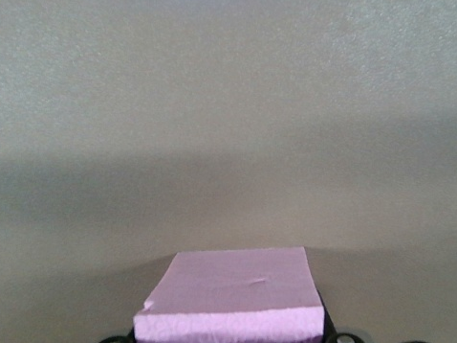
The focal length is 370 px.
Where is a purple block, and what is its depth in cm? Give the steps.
Position in the image: (229, 323)
Opposite edges: (135, 328), (323, 321)
Apparent size = sqrt((323 - 135)^2 + (328 - 321)^2) = 188 px
True size ≈ 6.0 cm
Distance from the camera = focal length * true size / apparent size = 370 * 6.0 / 188 = 11.8 cm
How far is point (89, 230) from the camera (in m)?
0.173
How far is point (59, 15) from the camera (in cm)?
15.7
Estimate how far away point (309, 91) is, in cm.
16.4
